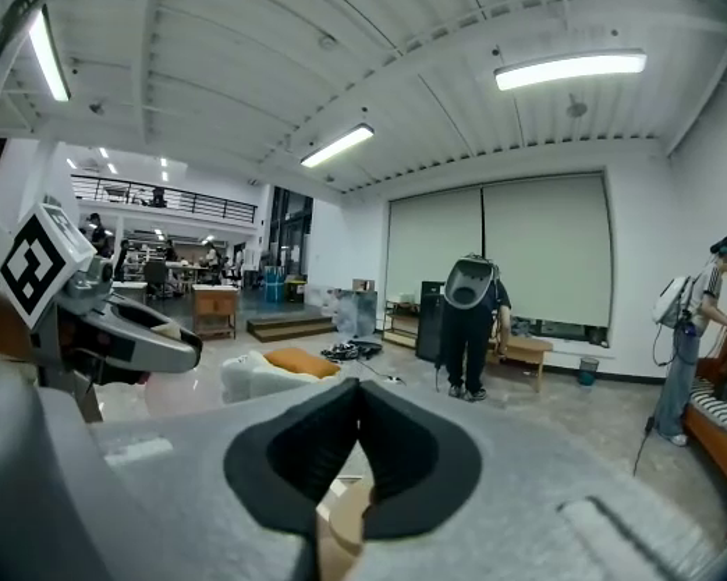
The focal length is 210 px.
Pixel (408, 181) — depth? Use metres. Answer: 3.48 m
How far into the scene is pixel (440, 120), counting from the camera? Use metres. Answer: 1.97 m
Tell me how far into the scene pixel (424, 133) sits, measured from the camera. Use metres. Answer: 2.26 m
